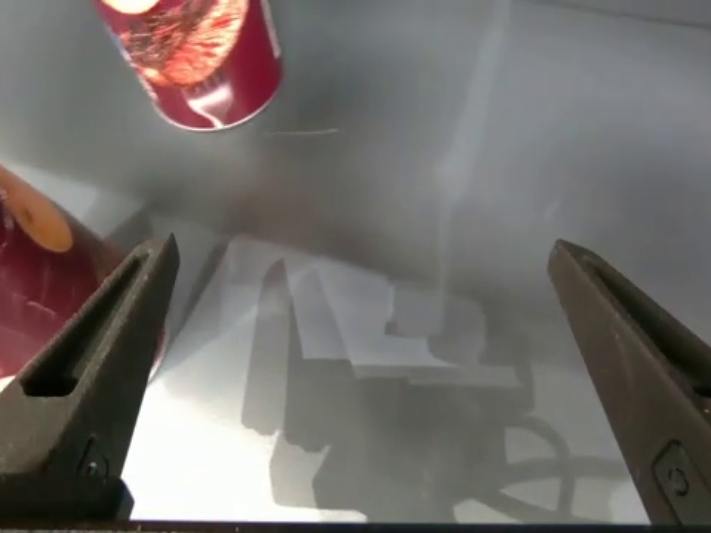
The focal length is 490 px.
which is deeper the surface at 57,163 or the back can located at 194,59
The surface at 57,163, I'd say.
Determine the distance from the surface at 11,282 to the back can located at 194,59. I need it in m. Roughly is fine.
Around 0.13 meters, point to point.
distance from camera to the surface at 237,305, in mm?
Maybe 206 millimeters.
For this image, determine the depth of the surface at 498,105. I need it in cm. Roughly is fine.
About 24 centimeters.
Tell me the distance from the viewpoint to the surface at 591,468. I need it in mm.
Looks like 174 millimeters.
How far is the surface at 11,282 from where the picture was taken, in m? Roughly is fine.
It's about 0.12 meters away.
